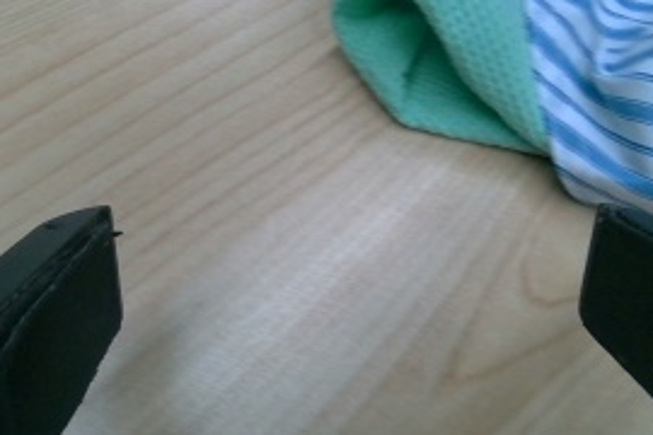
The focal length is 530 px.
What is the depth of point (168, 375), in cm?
11.3
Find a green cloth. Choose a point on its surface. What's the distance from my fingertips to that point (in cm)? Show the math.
Where the fingertips would meet: at (337, 233), depth: about 11.4 cm
Green cloth: at (467, 97), depth: about 14.5 cm
Forward = object depth - fingertip depth = 14.5 - 11.4 = 3.1 cm
Right of the fingertips: about 3.9 cm
Down from the fingertips: about -3.5 cm
Straight-line distance = sqrt(forward^2 + right^2 + down^2) = sqrt(3.1^2 + 3.9^2 + (-3.5)^2) = 6.1 cm
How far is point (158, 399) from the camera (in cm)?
11.0
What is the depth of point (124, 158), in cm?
13.7
